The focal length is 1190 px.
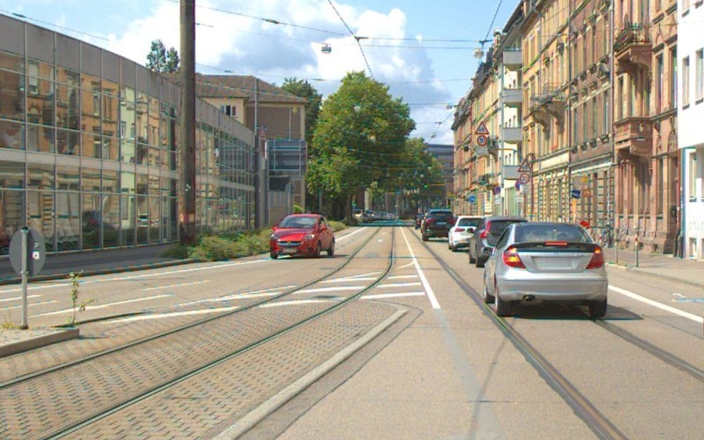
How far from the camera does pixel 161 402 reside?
995 cm

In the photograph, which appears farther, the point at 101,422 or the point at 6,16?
the point at 6,16

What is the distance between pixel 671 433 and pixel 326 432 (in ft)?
8.11

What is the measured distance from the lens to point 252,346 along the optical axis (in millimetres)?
14230

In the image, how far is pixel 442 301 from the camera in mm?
21163

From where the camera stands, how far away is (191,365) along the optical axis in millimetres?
12425

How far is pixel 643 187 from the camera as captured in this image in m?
46.7

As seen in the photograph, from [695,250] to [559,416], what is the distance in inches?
1212

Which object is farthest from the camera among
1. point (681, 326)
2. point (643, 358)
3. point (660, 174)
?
point (660, 174)

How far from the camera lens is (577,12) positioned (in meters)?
62.2

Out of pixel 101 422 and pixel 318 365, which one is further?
pixel 318 365

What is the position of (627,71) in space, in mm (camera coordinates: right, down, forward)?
(11053, -5671, 47097)

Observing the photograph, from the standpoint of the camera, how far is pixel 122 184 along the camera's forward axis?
46.2 meters

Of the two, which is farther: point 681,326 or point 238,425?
point 681,326

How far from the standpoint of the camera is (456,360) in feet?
41.4

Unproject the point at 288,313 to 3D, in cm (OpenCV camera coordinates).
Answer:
(-96, 137, 1839)

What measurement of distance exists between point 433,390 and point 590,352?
339 cm

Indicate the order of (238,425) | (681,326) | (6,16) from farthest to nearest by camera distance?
(6,16) → (681,326) → (238,425)

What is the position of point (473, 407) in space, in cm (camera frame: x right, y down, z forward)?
(98, 145, 957)

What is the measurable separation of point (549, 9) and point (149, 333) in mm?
61298

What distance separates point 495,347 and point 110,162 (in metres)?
33.1

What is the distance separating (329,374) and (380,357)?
1569 mm

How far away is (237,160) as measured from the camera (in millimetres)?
78274
